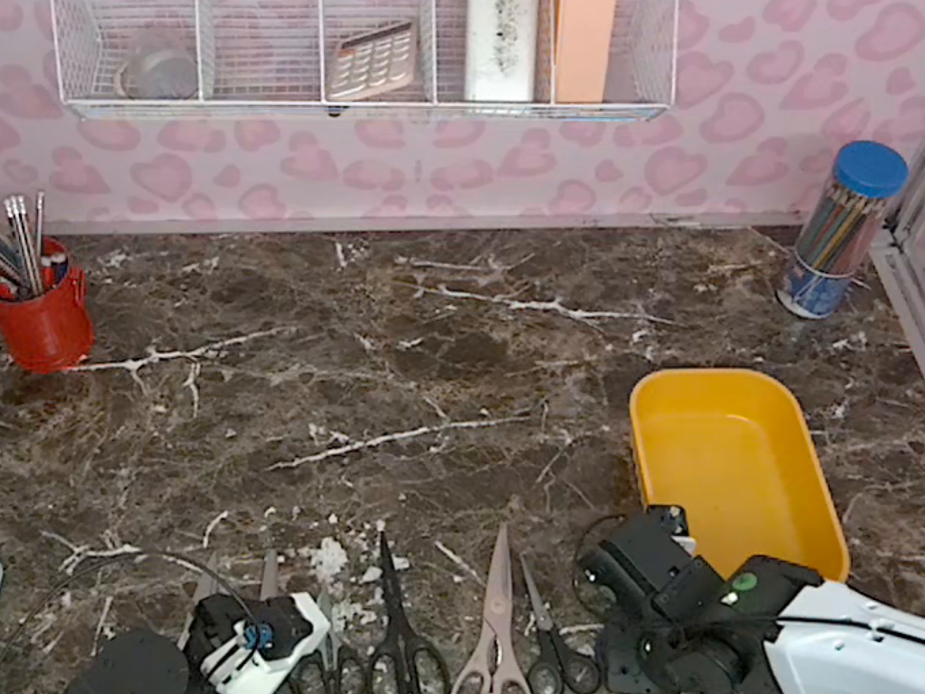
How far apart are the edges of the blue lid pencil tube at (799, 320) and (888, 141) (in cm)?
21.7
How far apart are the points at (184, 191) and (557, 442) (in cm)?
54.0
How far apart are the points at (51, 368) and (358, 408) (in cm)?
34.3
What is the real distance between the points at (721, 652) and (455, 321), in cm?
56.6
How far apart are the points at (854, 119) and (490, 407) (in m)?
0.542
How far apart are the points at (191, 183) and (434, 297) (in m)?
0.331
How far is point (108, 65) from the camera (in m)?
1.011
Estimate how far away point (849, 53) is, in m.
1.104
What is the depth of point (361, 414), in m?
1.067
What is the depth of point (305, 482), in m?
1.011
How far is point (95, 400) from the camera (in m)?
1.082
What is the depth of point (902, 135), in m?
1.178
